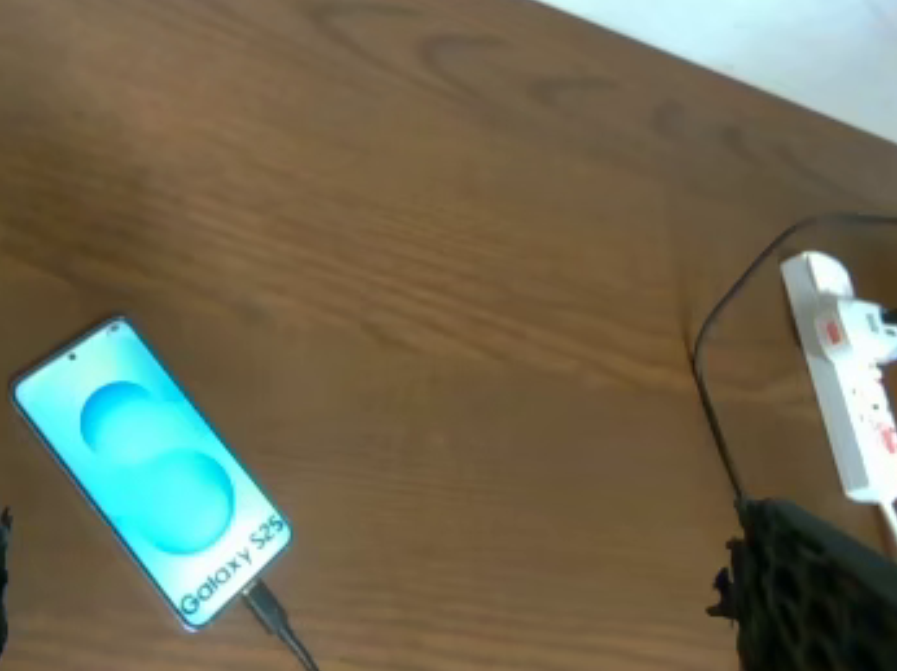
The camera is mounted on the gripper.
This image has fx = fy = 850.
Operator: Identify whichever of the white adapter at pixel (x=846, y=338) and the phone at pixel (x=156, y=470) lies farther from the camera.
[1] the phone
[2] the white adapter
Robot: [2]
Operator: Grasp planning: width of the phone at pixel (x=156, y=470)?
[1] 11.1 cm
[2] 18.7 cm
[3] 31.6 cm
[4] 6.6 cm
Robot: [4]
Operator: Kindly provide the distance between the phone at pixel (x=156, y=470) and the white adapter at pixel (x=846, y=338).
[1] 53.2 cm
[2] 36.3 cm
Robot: [1]
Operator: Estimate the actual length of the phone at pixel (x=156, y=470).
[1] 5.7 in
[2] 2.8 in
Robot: [1]
